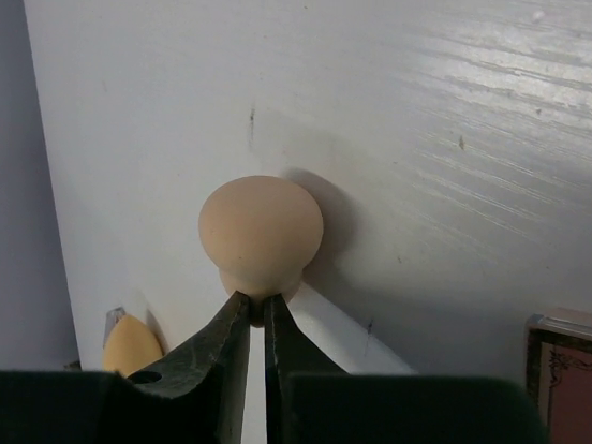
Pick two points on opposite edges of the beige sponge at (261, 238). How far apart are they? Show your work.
Real size ≈ 3.6 cm
Opposite edges: (219, 273), (313, 197)
Apparent size = √((313 - 219)² + (273 - 197)²) = 121 px
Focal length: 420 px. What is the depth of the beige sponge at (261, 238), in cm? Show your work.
Distance = focal length · real size / apparent size = 420 · 3.6 / 121 = 12.5 cm
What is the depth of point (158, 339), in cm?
29.0
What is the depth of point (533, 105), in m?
0.09
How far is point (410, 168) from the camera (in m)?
0.11
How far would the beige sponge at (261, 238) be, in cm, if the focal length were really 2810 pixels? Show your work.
Distance = focal length · real size / apparent size = 2810 · 3.6 / 121 = 83.6 cm
